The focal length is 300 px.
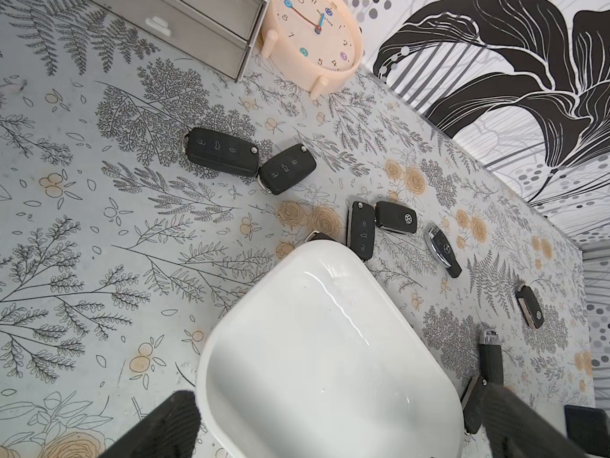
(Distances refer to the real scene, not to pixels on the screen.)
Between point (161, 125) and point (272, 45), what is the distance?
0.484 ft

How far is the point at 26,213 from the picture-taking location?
0.236 meters

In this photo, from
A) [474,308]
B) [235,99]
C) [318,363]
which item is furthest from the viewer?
[474,308]

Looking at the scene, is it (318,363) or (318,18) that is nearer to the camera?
(318,363)

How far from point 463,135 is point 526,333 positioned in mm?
335

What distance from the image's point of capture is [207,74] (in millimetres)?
325

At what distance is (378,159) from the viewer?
403 mm

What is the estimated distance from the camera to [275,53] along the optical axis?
34.9 cm

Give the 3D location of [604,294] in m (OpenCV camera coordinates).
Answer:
(0.686, 0.140, 0.610)

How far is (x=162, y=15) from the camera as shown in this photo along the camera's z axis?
11.09 inches

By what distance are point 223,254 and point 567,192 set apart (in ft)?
2.185

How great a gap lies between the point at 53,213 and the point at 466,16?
1.585 ft

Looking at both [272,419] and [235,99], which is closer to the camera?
[272,419]

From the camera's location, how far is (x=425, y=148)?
1.485ft

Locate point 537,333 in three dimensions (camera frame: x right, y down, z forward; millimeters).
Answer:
(405, 170, 475)

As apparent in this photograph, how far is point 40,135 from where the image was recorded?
251 mm

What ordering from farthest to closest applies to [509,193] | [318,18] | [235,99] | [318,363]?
[509,193], [318,18], [235,99], [318,363]

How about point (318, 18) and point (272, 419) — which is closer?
point (272, 419)

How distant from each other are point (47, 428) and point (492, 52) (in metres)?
0.585

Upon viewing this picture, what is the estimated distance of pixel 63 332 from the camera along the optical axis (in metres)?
0.229

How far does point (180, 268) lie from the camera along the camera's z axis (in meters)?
0.269

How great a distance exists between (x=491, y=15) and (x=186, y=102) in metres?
0.382

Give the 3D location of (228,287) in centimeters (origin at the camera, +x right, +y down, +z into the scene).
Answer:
(-6.9, 5.1, 28.2)
